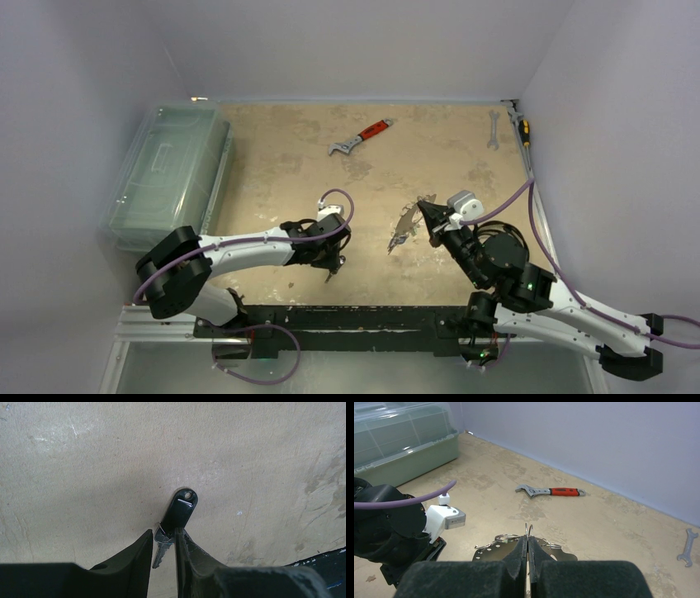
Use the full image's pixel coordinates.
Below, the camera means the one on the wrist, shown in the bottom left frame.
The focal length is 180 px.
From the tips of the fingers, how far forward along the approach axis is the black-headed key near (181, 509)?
17 millimetres
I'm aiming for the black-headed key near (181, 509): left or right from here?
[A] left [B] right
B
